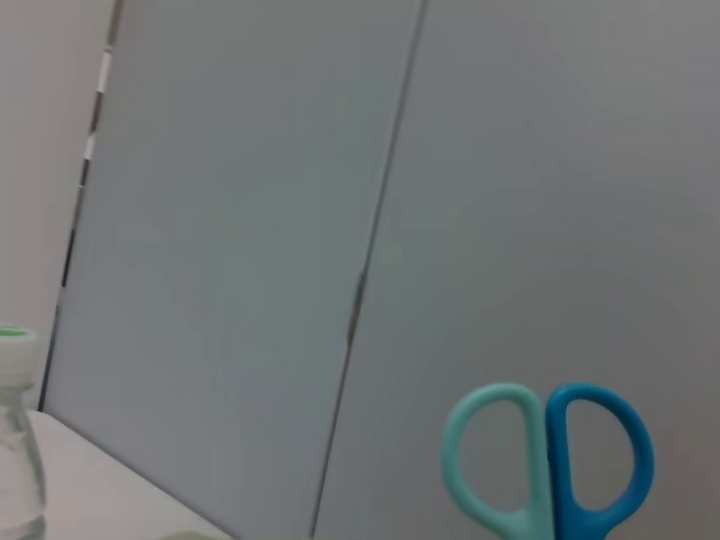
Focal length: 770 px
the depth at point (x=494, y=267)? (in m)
0.444 m
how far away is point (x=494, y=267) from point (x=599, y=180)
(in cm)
7.6 cm
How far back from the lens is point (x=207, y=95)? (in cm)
65.5 cm
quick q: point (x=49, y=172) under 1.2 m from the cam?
yes
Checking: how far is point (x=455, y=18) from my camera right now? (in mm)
483 mm
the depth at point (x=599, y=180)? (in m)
0.405 m
